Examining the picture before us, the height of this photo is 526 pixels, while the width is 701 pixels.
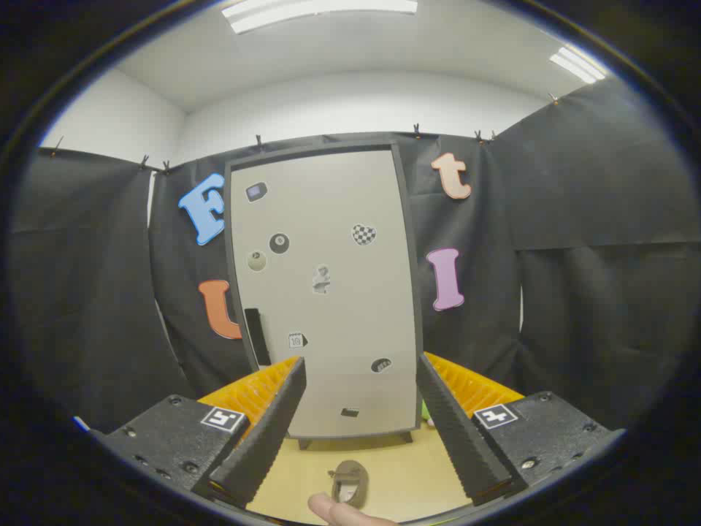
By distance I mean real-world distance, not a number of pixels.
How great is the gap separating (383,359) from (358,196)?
378mm

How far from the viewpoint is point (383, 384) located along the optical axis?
0.447 metres

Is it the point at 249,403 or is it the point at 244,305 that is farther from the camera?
the point at 244,305

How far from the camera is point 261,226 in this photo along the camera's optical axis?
1.486ft

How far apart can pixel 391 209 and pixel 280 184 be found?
0.234 m

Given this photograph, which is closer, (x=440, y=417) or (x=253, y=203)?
(x=440, y=417)

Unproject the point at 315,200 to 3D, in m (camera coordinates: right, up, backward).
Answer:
(-0.068, 0.141, -0.452)

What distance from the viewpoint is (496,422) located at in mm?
56

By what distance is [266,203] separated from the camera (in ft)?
1.484

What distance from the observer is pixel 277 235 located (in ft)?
1.483

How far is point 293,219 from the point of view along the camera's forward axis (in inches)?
17.79

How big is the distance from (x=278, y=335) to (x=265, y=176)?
0.380 m

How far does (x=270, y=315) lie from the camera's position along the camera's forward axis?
0.449m

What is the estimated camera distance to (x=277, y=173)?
45.4 centimetres

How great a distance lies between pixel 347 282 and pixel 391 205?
7.55 inches

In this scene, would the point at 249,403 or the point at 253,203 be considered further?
the point at 253,203

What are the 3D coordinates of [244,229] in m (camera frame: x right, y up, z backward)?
(-0.218, 0.080, -0.455)

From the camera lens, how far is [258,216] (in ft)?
1.486

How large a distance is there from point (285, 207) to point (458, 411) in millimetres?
460

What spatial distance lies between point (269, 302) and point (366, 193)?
0.311m

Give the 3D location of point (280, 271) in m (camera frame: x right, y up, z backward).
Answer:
(-0.135, -0.018, -0.451)
